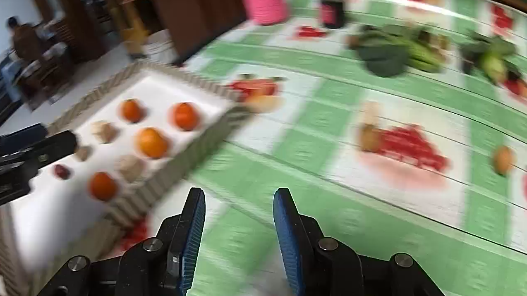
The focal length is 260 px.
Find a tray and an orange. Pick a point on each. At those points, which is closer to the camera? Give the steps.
Tray: at (57, 223), depth ≈ 22.7 cm
Orange: at (151, 143), depth ≈ 25.3 cm
Depths: 22.7 < 25.3
Answer: tray
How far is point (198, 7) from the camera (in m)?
1.371
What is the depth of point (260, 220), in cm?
19.6
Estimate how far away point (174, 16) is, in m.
1.525
